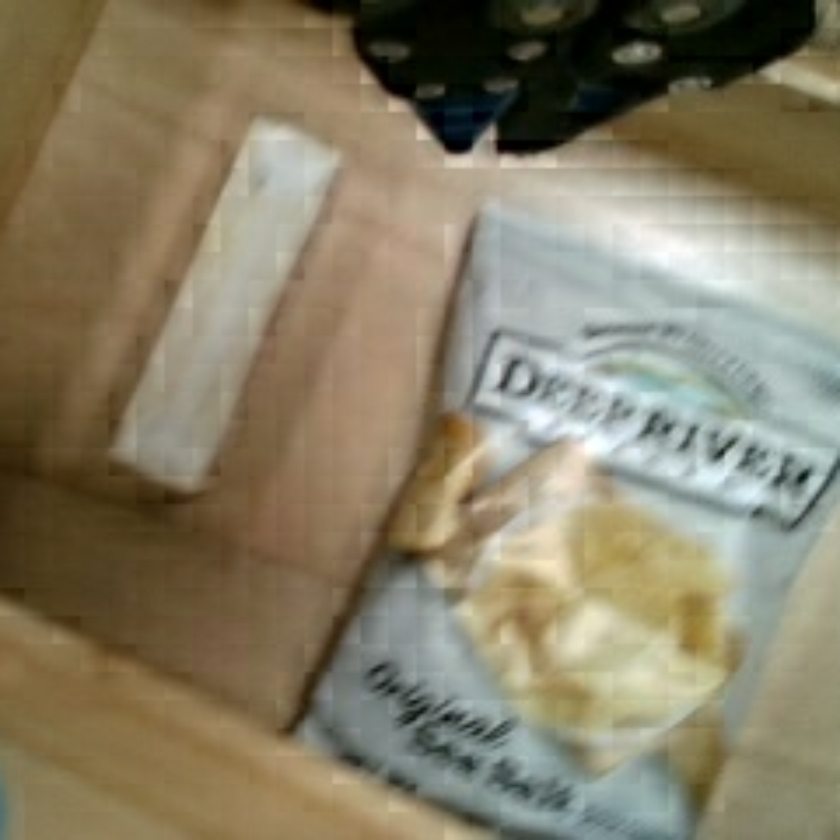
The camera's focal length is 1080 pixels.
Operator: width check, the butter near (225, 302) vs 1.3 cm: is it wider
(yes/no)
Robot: yes
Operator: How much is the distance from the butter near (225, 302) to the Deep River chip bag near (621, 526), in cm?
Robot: 13.4 cm
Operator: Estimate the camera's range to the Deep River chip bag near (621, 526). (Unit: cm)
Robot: 30.9 cm
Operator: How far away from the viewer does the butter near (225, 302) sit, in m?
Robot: 0.332 m
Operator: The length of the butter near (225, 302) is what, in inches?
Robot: 4.6 in
